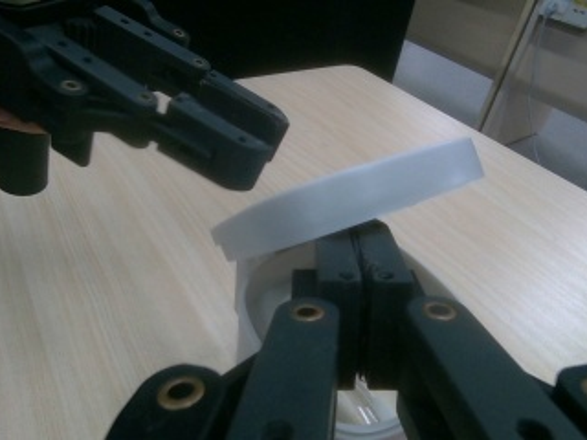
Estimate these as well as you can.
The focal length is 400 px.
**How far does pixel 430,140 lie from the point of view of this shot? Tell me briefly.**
The depth is 45.7 cm.

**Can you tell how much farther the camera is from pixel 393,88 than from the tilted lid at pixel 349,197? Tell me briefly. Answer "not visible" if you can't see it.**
That's about 46.4 cm.

